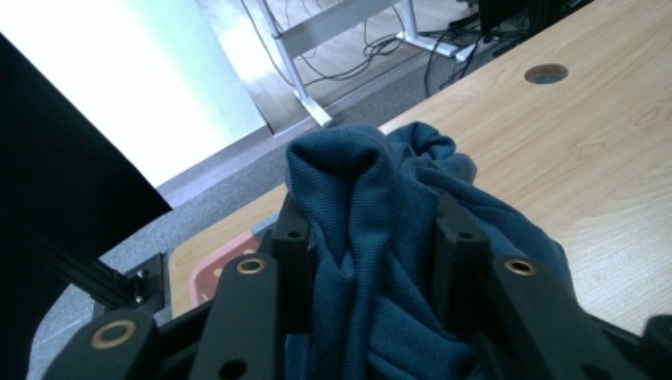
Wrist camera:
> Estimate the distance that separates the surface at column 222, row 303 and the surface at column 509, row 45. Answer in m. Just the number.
1.943
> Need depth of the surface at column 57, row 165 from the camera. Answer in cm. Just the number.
101.4
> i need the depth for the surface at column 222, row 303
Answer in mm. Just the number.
61
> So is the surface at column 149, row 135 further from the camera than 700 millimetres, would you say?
Yes.
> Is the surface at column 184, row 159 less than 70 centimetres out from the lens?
No.
